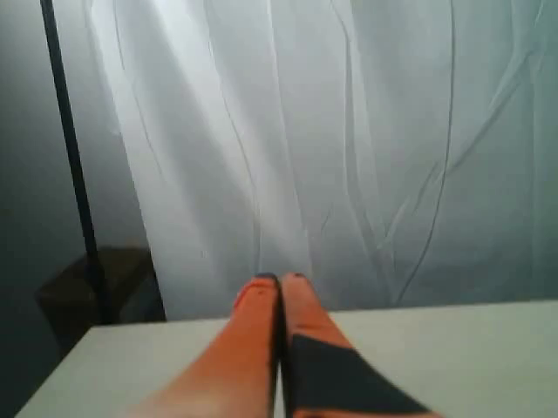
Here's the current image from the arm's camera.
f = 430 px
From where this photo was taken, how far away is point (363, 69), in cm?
Approx. 74.8 cm

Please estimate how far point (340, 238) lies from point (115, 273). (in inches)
Approx. 20.3 in

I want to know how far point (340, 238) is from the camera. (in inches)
Approx. 33.1 in

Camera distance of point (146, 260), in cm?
Approx. 103.0 cm

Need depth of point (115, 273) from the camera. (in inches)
Approx. 38.3 in

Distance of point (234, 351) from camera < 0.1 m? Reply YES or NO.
YES

